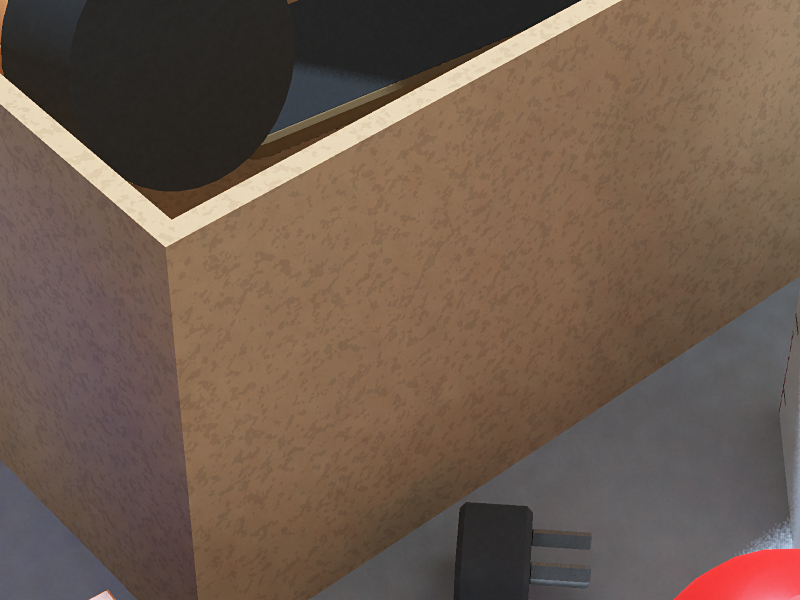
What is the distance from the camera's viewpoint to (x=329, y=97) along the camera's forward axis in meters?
0.729

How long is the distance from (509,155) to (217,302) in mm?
102

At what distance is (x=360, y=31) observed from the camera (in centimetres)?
75.8

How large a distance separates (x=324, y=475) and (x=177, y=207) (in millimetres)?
188

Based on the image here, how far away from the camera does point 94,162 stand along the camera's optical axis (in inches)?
22.38

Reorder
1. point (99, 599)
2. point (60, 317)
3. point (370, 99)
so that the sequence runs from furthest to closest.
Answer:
point (370, 99) → point (60, 317) → point (99, 599)

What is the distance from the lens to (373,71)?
0.738 metres

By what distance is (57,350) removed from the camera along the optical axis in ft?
2.088

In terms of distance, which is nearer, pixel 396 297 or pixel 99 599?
pixel 99 599

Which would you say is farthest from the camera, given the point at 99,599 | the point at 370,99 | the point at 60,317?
the point at 370,99

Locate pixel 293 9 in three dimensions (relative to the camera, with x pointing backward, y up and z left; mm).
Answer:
(-773, 101, 37)

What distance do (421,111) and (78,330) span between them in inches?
4.53

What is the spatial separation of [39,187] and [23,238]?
1.19 inches

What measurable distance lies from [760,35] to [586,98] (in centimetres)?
7.6

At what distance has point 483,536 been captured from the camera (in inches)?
26.12

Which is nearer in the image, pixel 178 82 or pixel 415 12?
pixel 178 82

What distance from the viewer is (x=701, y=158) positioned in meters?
0.696

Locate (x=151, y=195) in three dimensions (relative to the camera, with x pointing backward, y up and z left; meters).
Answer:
(-0.812, 0.038, 0.091)

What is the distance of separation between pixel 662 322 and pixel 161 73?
0.200 meters

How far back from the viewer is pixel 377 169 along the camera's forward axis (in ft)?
1.924

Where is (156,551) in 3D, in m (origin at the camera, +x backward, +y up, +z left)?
(-0.649, -0.073, 0.071)

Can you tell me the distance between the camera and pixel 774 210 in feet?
2.453

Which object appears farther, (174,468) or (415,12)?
(415,12)
